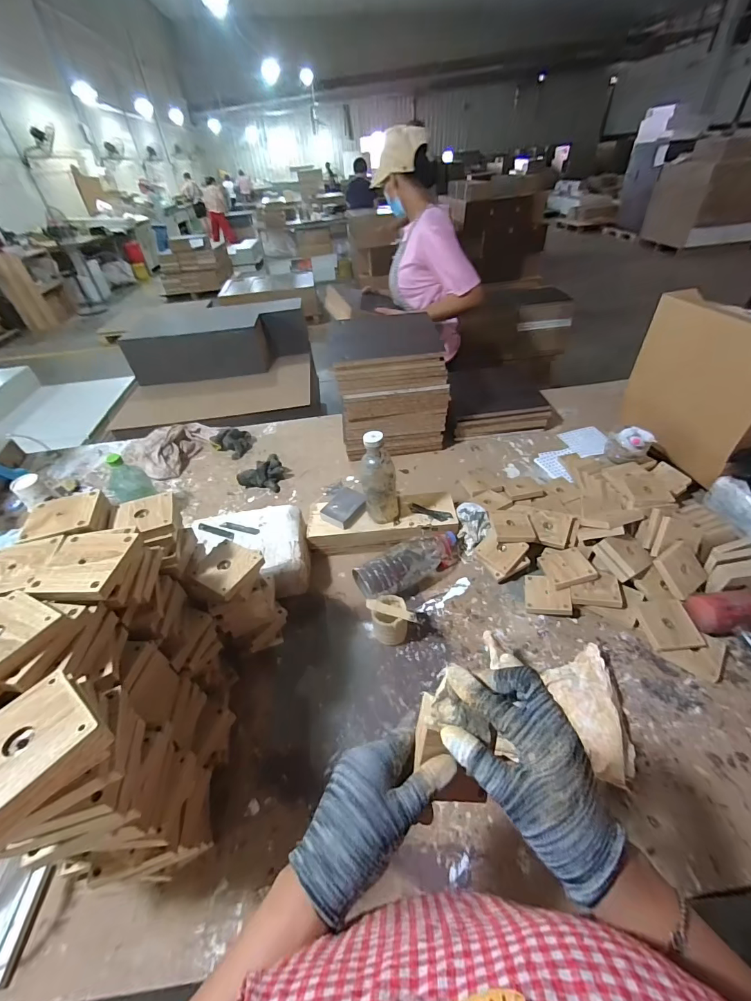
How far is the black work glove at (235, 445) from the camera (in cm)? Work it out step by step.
Edges: (221, 451), (245, 429)
Real span ≈ 10.2 cm
Span in pixels = √((245 − 221)² + (451 − 429)²) = 33 px
Focal length ≈ 390 px
Depth = focal length × real span ÷ span in pixels = 390 × 10.2 ÷ 33 = 120.5 cm
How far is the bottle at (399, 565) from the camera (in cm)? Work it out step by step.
Edges: (361, 592), (458, 541)
Real span ≈ 23.2 cm
Span in pixels = √((458 − 361)² + (592 − 541)²) = 110 px
Depth = focal length × real span ÷ span in pixels = 390 × 23.2 ÷ 110 = 82.3 cm
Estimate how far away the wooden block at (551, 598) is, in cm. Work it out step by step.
Edges: (524, 596), (571, 596)
Real span ≈ 9.3 cm
Span in pixels = 571 − 524 = 47 px
Depth = focal length × real span ÷ span in pixels = 390 × 9.3 ÷ 47 = 77.2 cm
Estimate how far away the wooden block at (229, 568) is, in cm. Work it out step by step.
Edges: (197, 598), (250, 549)
Real span ≈ 10.9 cm
Span in pixels = √((250 − 197)² + (598 − 549)²) = 72 px
Depth = focal length × real span ÷ span in pixels = 390 × 10.9 ÷ 72 = 59.0 cm
